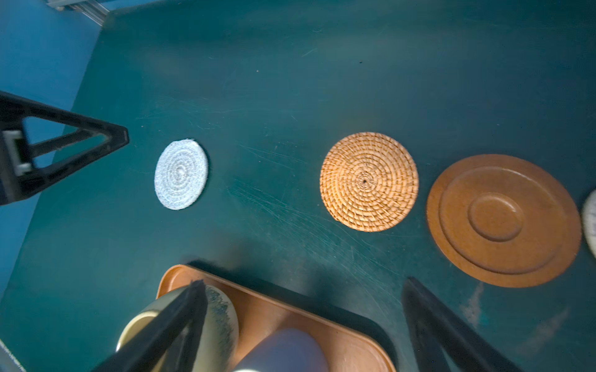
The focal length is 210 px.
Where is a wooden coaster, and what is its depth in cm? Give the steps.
Pixel: (503, 216)
Endpoints: (477, 278), (531, 163)
Size in pixels = √((531 - 477)² + (278 - 163)²) = 127 px
Real size ≈ 10.9 cm
Depth = focal length · real size / size in pixels = 210 · 10.9 / 127 = 18.0 cm
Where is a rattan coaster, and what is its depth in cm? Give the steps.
Pixel: (369, 174)
Endpoints: (369, 132), (369, 231)
Size in pixels = 231 - 132 = 99 px
Real size ≈ 10.6 cm
Depth = focal length · real size / size in pixels = 210 · 10.6 / 99 = 22.5 cm
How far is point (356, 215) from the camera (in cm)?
23.4
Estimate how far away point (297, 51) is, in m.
0.307
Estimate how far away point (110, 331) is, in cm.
32.4
